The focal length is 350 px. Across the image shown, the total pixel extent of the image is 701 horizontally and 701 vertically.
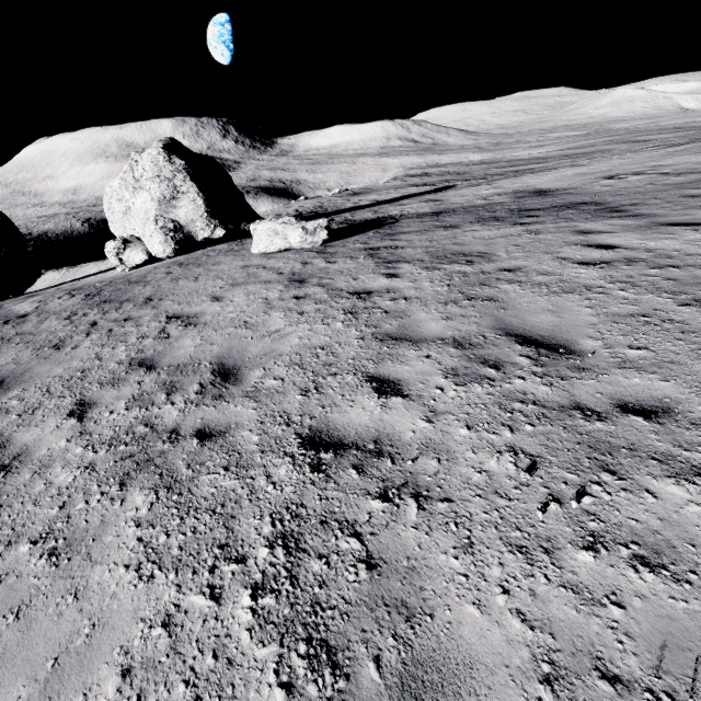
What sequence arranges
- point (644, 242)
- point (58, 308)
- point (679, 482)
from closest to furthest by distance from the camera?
1. point (679, 482)
2. point (644, 242)
3. point (58, 308)

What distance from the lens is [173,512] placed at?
291 centimetres

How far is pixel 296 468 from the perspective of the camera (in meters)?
3.11

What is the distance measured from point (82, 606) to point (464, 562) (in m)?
2.54

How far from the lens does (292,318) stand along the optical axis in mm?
6344

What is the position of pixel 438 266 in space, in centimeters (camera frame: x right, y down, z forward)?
(188, -179, 749)

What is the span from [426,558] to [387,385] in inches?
78.1

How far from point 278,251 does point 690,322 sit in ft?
36.9

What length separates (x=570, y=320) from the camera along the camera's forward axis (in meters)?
4.55

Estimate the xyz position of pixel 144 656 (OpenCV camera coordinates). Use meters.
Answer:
(-1.19, 1.77, 2.03)

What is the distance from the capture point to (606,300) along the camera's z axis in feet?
15.9

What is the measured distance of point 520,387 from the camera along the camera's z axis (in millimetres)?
3555

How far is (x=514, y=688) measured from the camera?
1.66m

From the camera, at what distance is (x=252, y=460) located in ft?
10.8

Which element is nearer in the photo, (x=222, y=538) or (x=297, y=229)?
(x=222, y=538)

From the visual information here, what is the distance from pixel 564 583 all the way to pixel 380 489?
1.27 meters

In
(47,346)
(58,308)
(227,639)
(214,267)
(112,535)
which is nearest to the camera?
(227,639)

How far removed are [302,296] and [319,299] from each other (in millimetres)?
540

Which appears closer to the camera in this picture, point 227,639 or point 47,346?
point 227,639

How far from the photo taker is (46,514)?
3.13 metres

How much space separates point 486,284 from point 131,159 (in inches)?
792

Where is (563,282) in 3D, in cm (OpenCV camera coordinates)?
(344, -110, 565)
